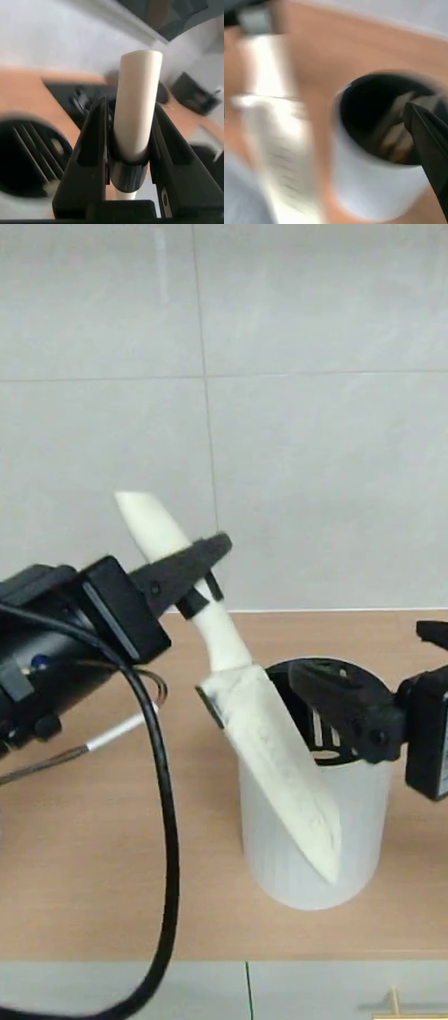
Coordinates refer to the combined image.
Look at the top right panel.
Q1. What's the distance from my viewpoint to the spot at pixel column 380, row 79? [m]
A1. 0.322 m

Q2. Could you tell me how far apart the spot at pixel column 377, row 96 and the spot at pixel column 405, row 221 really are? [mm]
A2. 229 mm

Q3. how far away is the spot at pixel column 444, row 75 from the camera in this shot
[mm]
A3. 652 mm

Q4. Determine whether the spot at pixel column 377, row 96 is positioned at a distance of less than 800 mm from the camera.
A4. yep

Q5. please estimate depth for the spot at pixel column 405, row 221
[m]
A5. 0.417 m

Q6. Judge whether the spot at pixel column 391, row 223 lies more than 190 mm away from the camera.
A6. yep

